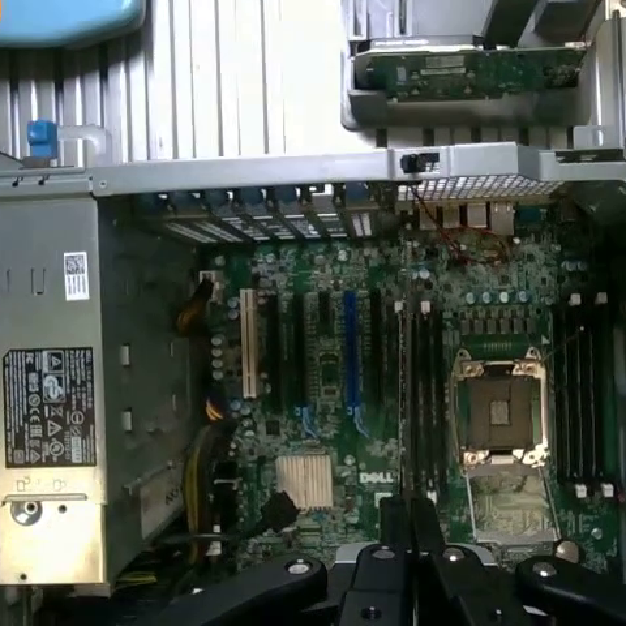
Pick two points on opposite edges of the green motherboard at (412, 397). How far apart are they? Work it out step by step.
Physical size: about 30.2 cm
Opposite edges: (227, 408), (605, 387)
Apparent size = sqrt((605 - 227)^2 + (408 - 387)^2) = 379 px
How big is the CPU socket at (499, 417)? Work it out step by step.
Physical size: about 8.2 cm
Opposite edges: (498, 361), (500, 464)
Apparent size = sqrt((500 - 498)^2 + (464 - 361)^2) = 103 px
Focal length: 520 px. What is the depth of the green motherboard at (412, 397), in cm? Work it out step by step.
Depth = focal length * physical size / apparent size = 520 * 30.2 / 379 = 41.4 cm
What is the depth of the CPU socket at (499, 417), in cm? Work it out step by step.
Depth = focal length * physical size / apparent size = 520 * 8.2 / 103 = 41.4 cm
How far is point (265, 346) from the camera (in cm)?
41.8
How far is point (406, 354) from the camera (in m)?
0.41
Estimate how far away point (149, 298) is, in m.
0.33
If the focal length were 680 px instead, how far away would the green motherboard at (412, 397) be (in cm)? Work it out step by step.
Depth = focal length * physical size / apparent size = 680 * 30.2 / 379 = 54.2 cm
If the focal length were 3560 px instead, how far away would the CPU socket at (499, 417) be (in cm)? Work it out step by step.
Depth = focal length * physical size / apparent size = 3560 * 8.2 / 103 = 283.4 cm
